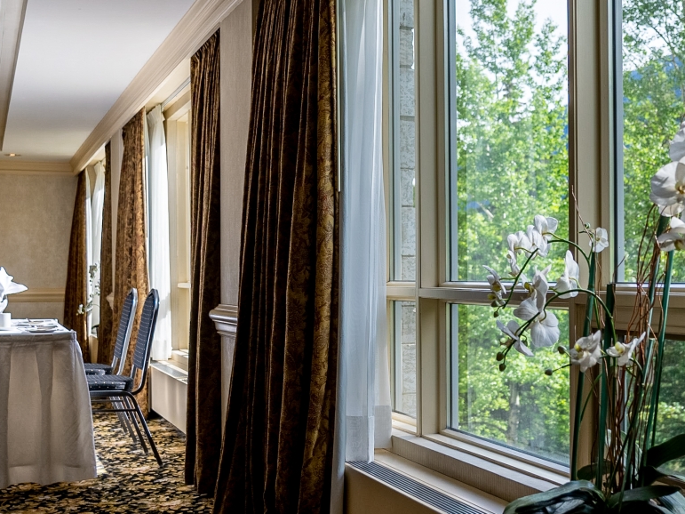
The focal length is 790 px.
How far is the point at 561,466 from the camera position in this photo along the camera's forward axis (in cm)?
224

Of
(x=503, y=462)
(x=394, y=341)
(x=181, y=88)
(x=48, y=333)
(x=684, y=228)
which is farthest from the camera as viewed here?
(x=181, y=88)

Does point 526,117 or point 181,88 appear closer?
point 526,117

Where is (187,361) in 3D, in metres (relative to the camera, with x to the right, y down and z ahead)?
(-1.24, 0.83, 6.42)

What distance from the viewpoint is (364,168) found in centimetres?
298

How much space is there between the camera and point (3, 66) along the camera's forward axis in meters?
6.31

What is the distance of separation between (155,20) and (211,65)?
442 mm

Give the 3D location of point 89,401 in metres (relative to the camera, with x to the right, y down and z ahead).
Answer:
(-1.40, 0.80, 4.50)

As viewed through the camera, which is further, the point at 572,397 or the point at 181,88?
the point at 181,88

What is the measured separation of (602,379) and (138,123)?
605 centimetres

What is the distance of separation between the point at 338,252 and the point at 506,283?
727mm

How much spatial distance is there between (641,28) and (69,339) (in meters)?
3.57

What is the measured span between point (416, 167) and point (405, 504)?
1168mm

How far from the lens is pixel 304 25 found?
3180 millimetres

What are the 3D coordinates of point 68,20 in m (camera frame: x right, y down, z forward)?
(-1.60, -1.39, 4.78)

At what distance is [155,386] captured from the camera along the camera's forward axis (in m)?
6.70

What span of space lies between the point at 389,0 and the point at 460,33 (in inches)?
19.0

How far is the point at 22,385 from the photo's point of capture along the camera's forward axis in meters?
4.48

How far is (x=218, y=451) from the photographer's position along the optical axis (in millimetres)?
4274

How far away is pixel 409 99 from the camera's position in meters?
3.17

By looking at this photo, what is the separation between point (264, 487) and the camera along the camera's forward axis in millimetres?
3279

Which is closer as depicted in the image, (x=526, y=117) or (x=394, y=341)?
(x=526, y=117)

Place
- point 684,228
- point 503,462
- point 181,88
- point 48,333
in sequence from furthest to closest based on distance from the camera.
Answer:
point 181,88, point 48,333, point 503,462, point 684,228
